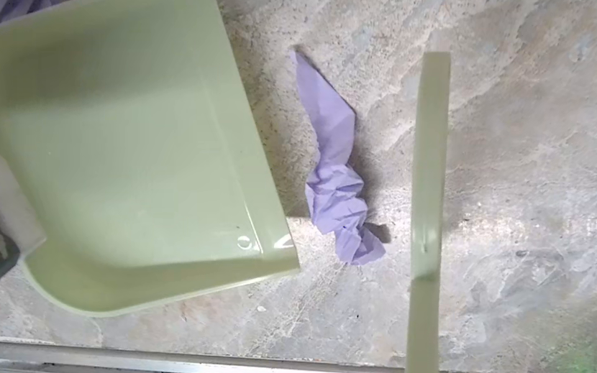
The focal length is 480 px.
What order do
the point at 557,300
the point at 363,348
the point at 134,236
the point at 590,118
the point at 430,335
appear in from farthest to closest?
1. the point at 134,236
2. the point at 363,348
3. the point at 557,300
4. the point at 590,118
5. the point at 430,335

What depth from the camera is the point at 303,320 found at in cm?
28.7

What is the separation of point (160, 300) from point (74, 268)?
58 millimetres

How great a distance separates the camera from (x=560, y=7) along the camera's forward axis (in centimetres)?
19.0

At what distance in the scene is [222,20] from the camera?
0.805 ft

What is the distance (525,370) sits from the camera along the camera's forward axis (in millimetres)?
241

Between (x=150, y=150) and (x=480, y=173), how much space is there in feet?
0.56

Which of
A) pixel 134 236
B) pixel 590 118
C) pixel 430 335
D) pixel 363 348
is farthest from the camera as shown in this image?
pixel 134 236

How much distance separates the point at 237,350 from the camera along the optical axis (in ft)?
1.02

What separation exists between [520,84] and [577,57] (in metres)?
0.03

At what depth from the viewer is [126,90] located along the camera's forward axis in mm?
269

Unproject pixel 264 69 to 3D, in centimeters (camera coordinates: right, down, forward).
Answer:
(-1.4, -5.1, 25.0)

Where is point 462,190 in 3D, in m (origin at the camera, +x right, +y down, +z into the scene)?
(0.080, 0.003, 0.228)

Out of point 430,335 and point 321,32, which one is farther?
point 321,32

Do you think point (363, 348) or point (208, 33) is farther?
point (363, 348)

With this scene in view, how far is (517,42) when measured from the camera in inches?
7.87

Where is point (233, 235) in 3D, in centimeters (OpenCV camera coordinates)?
(-3.3, 2.7, 28.1)

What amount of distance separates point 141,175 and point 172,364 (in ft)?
0.41

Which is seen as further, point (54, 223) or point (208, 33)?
point (54, 223)

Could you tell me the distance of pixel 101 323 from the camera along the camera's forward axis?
348 millimetres

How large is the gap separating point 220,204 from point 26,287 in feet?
0.55

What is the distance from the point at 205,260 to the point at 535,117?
0.19 meters

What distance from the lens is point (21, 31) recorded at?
25.9 centimetres
